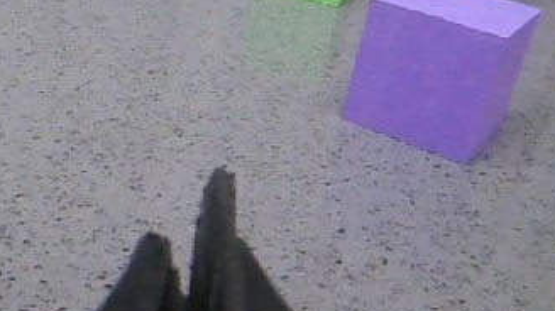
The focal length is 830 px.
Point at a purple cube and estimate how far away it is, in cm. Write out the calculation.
Position in the image: (442, 51)
Endpoints: (360, 46), (513, 88)
Apparent span = sqrt((513 - 360)^2 + (88 - 46)^2) = 159 px
Physical span ≈ 7.2 cm
Depth = focal length * physical span / apparent span = 830 * 7.2 / 159 = 37.6 cm
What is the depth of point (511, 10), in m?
0.37
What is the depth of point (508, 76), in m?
0.36
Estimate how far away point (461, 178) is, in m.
0.35
